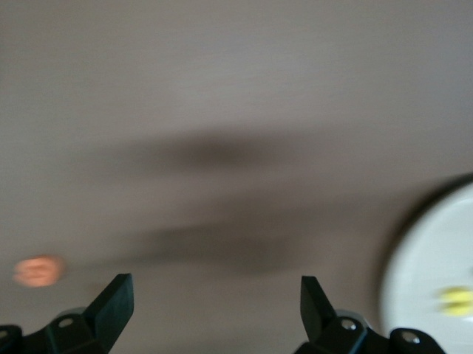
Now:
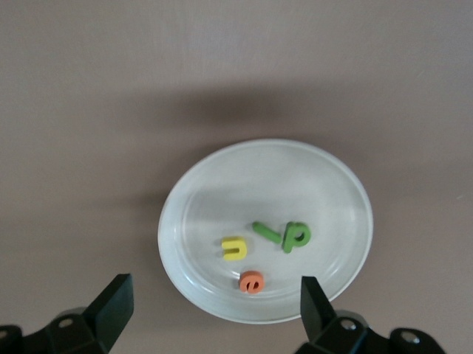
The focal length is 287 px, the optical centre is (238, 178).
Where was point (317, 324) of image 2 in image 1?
on the gripper
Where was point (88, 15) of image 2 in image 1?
[311, 49]
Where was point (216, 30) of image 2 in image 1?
[445, 56]
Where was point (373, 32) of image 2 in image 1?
out of view
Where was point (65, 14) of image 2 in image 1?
[287, 49]
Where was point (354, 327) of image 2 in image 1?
on the gripper
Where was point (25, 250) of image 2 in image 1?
[196, 316]
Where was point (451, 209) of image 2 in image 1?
out of view
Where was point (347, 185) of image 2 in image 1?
out of view
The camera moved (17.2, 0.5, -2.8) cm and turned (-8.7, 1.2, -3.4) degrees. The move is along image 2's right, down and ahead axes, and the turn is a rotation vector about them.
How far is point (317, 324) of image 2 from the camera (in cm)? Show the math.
In image 1: it moves with the camera, so can't triangulate
Estimated depth ~ 11.8 cm
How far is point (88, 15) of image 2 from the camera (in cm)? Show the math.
In image 1: (311, 49)
Lens distortion: small
With the camera's turn undone = (311, 49) rotated by (8.7, -1.2, 3.4) degrees = (320, -2)
Shift in x = 320 - 88 = 232 px
Pixels from centre = 320 - 238 = 82 px
Depth = (focal length * move right - pixels from centre * move ahead) / shift = (287 * 17.2 - 82 * (-2.8)) / 232 = (4936.4 - (-229.6)) / 232 = 5166 / 232 = 22.3 cm
